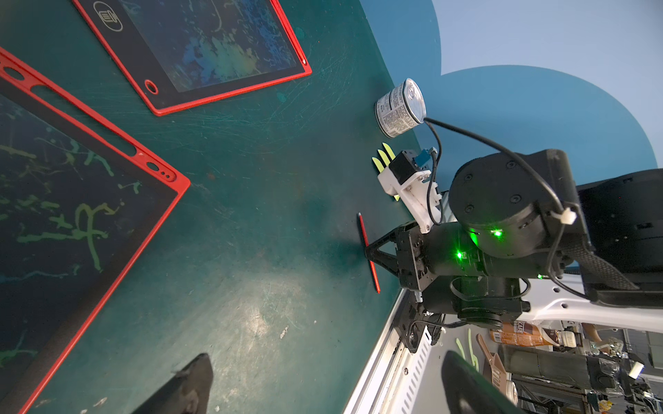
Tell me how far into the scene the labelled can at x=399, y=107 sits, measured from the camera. 391 millimeters
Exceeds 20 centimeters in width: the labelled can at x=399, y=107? no
